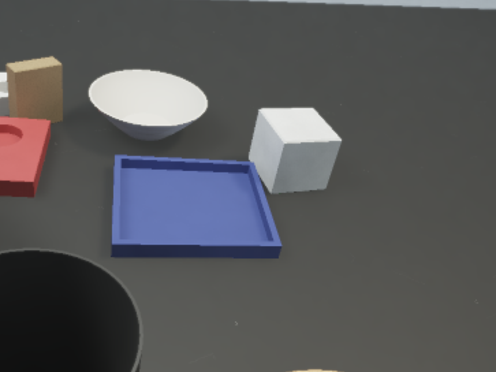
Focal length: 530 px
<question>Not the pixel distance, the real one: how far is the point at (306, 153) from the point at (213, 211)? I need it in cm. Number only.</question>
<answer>9.2</answer>
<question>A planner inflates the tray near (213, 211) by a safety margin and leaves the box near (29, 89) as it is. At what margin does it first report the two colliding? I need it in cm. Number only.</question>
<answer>8.4</answer>
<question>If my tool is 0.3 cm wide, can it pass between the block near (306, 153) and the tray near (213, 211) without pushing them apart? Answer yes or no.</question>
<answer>Yes</answer>
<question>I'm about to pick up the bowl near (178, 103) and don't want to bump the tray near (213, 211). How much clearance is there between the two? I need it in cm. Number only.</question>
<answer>2.4</answer>
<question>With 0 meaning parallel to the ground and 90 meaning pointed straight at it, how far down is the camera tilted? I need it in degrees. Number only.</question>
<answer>35</answer>
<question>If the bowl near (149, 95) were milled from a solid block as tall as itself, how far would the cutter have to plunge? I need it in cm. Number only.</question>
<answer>3.2</answer>
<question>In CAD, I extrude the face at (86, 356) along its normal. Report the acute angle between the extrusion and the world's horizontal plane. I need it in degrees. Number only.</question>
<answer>4</answer>
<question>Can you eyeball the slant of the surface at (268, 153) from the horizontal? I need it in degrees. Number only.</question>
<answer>90</answer>
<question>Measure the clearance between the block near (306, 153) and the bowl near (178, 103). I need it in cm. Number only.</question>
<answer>4.9</answer>
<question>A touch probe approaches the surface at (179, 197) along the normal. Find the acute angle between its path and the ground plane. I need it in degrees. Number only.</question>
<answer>90</answer>
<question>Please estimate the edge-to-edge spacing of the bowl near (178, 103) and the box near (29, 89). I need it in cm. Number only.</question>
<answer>2.3</answer>
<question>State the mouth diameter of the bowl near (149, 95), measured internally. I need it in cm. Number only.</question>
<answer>10.4</answer>
